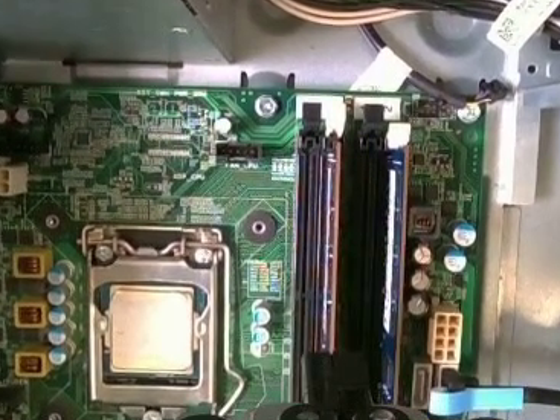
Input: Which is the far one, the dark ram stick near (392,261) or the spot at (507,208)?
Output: spot at (507,208)
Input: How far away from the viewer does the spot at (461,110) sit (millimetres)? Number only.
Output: 213
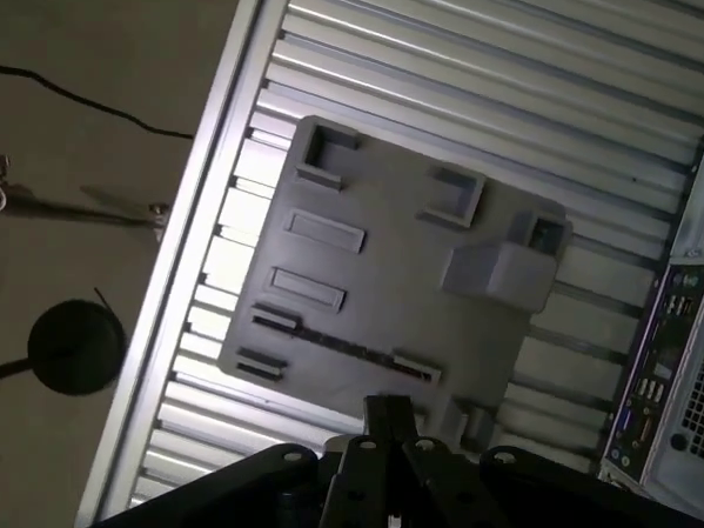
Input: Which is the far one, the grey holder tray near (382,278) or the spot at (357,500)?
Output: grey holder tray near (382,278)
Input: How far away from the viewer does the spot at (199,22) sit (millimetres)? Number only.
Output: 1159
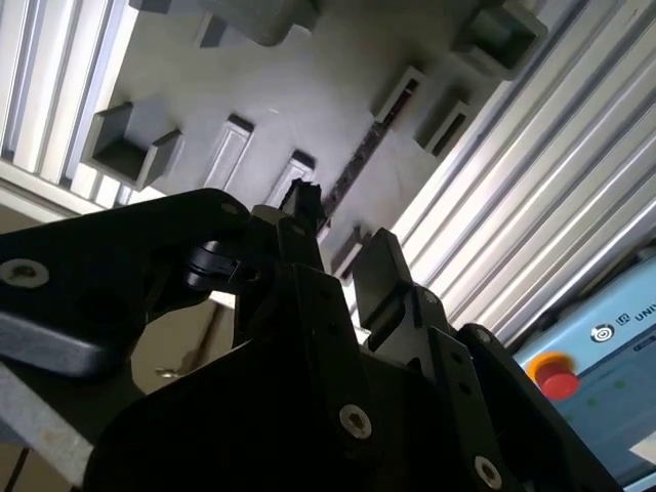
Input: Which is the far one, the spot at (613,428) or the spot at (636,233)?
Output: spot at (613,428)
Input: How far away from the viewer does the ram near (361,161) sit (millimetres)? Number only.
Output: 272
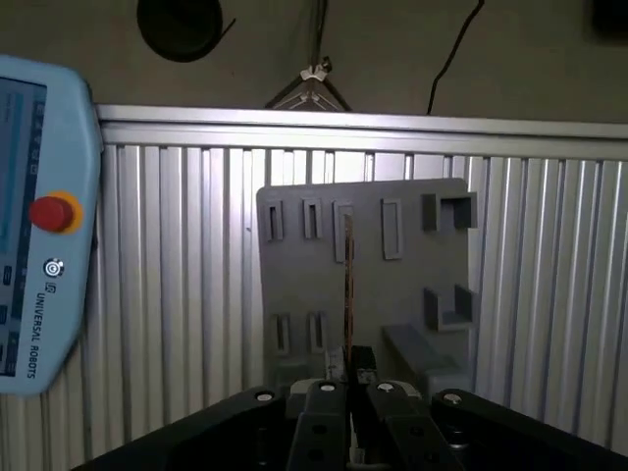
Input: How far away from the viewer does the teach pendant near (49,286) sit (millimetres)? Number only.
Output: 338
